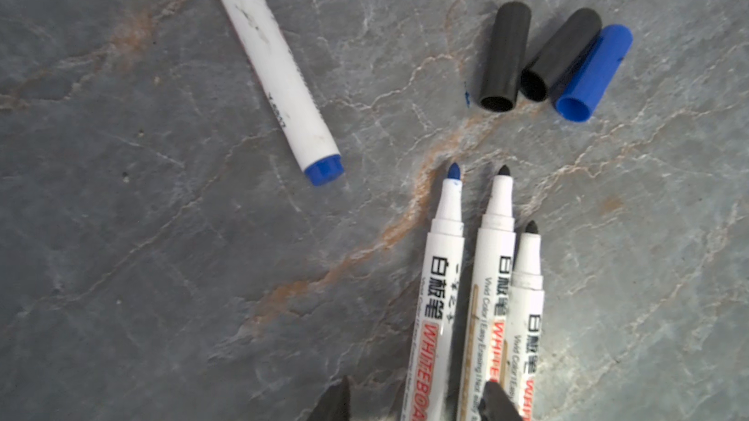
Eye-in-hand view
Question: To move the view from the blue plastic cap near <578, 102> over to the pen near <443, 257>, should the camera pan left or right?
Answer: left

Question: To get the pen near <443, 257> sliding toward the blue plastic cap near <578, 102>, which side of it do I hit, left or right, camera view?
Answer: left

